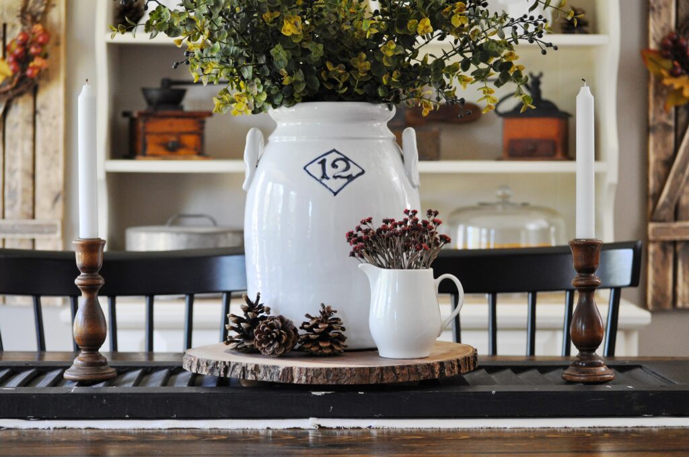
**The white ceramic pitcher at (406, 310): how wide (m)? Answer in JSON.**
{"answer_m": 0.13}

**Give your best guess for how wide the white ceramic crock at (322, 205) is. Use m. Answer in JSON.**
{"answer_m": 0.24}

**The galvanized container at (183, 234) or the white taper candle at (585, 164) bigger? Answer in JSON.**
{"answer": "galvanized container"}

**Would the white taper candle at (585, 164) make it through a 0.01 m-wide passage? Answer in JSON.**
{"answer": false}

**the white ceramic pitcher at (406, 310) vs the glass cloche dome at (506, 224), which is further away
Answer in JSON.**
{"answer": "glass cloche dome"}

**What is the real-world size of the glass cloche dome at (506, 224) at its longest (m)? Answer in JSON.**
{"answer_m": 0.33}

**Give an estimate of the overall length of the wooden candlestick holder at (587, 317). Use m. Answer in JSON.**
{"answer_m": 0.20}

